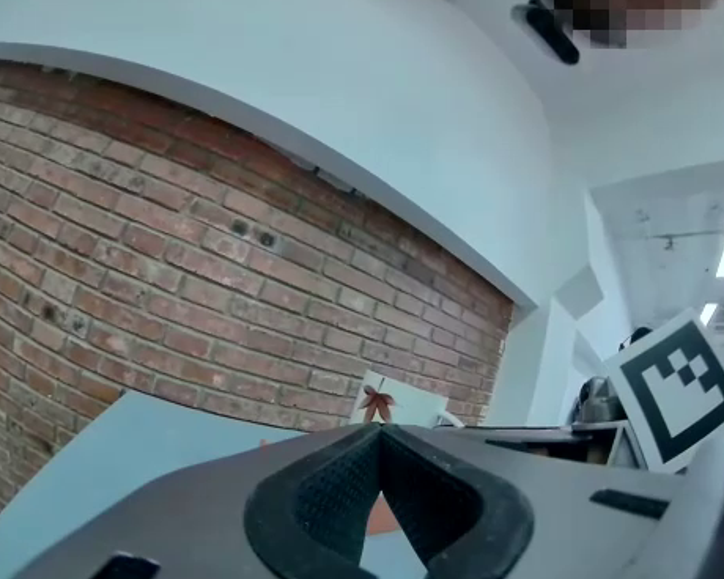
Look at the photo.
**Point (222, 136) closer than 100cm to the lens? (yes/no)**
Yes.

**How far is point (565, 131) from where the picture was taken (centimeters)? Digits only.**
107

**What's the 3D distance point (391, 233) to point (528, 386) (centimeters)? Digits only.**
82

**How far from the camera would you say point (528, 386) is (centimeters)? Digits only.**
80

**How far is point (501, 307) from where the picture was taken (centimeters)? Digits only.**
97

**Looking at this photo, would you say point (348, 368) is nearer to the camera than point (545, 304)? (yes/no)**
Yes.

